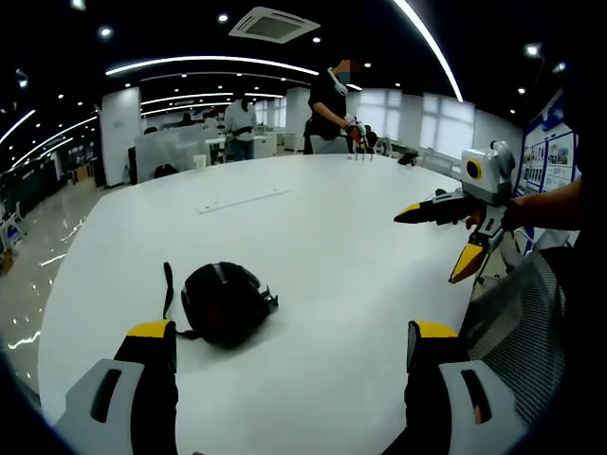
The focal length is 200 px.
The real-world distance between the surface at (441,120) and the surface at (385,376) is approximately 229 inches.
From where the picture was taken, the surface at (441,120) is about 142 inches away.
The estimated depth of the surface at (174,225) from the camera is 17 inches.
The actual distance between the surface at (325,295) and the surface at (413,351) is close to 8 inches.
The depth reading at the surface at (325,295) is 11 inches.
